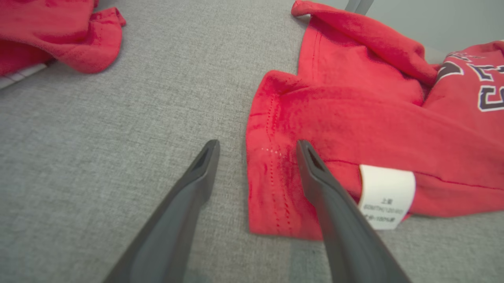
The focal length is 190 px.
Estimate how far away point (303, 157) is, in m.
0.090
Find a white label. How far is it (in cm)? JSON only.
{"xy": [387, 195], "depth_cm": 8.5}
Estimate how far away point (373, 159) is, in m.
0.091
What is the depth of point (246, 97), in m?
0.128
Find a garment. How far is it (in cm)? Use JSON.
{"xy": [387, 113], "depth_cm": 10.0}
